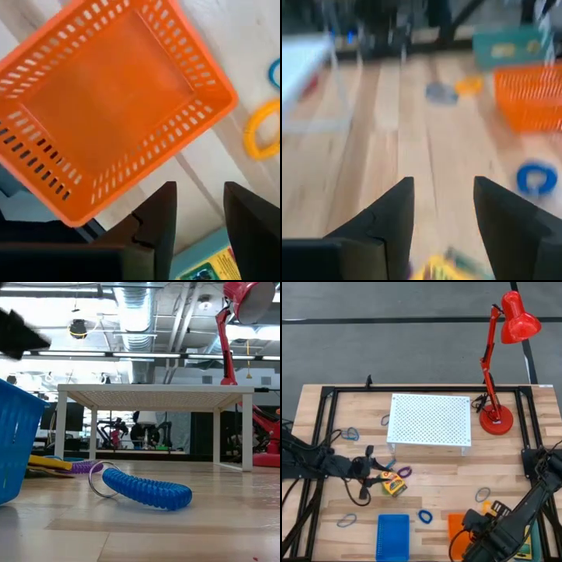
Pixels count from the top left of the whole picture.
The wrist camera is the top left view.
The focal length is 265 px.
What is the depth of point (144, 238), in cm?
6.2
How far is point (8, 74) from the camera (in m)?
0.166
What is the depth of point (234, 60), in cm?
23.2
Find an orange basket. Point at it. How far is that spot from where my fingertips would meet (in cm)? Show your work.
Where the fingertips would meet: pixel (202, 191), depth ≈ 10.9 cm
Orange basket: pixel (96, 105), depth ≈ 22.5 cm
Forward = object depth − fingertip depth = 22.5 − 10.9 = 11.6 cm
Right of the fingertips ≈ -8.0 cm
Down from the fingertips ≈ -5.4 cm
Total distance = √(forward² + right² + down²) = √(11.6² + (-8.0)² + (-5.4)²) = 15.1 cm
